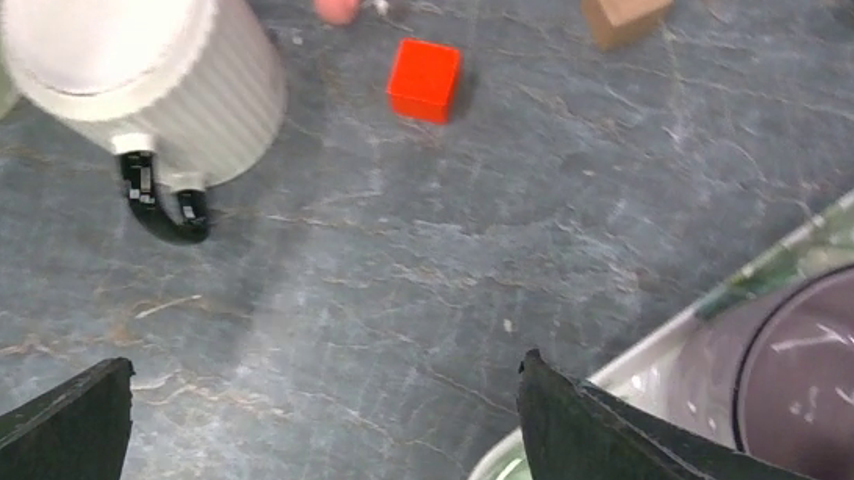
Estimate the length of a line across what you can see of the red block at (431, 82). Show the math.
Real size ≈ 2.8 cm
Opposite edges: (391, 72), (455, 88)
Size in pixels = √((455 − 391)² + (88 − 72)²) = 66 px
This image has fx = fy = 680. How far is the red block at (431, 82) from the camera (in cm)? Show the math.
Distance from the camera = focal length × real size ÷ size in pixels = 680 × 2.8 ÷ 66 = 28.8 cm
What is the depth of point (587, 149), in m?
0.292
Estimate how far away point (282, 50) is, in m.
0.322
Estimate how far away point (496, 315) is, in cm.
29.3
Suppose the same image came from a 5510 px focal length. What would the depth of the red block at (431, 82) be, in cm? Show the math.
Distance from the camera = focal length × real size ÷ size in pixels = 5510 × 2.8 ÷ 66 = 233.8 cm
